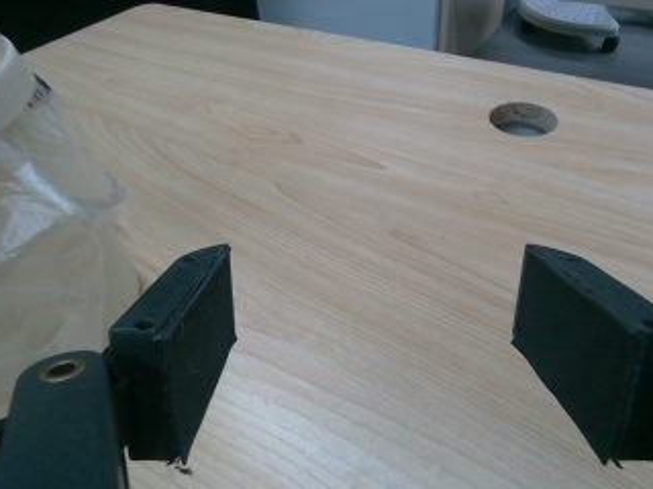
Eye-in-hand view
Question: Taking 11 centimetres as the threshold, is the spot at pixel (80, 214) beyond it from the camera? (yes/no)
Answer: yes

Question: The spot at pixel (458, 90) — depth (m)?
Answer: Somewhere near 0.368 metres.

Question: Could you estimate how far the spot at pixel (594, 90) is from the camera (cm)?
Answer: Its depth is about 34.6 centimetres.

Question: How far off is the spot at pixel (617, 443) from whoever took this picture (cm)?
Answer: Its depth is about 7.1 centimetres.

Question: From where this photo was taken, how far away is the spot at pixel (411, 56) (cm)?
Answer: Roughly 42.3 centimetres.

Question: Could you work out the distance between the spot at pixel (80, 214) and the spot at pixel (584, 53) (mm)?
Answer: That's roughly 1915 millimetres.

